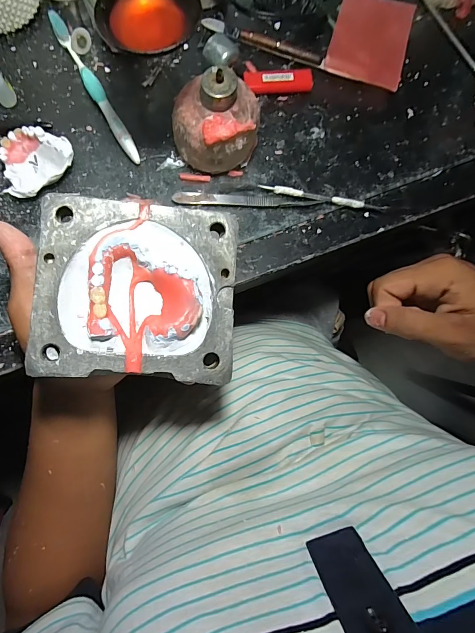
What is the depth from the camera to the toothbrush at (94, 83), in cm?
33.6
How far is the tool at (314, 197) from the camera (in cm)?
31.3
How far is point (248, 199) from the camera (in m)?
0.31
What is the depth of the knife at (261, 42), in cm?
34.6
